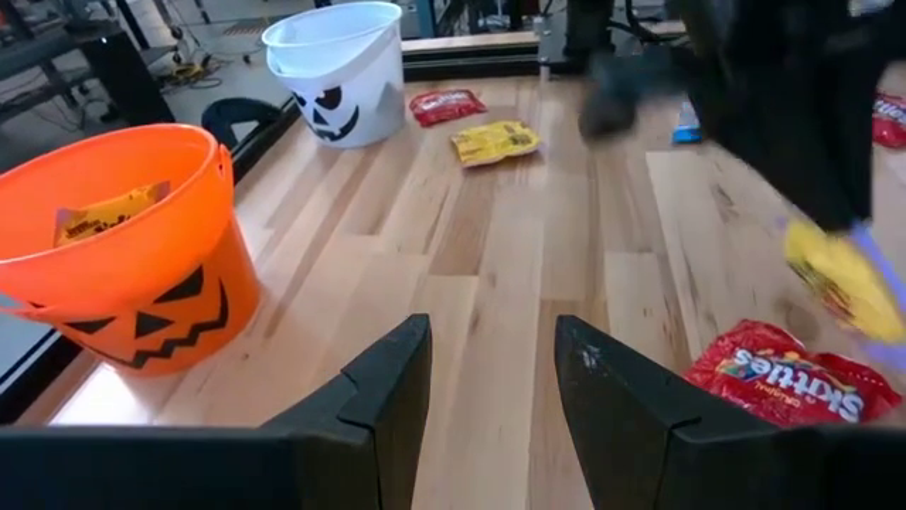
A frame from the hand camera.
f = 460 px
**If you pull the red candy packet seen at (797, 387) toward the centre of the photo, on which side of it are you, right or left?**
left

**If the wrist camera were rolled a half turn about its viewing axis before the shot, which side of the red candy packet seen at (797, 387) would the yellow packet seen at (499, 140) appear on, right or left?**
right

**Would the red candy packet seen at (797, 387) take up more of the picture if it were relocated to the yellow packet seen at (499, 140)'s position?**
no

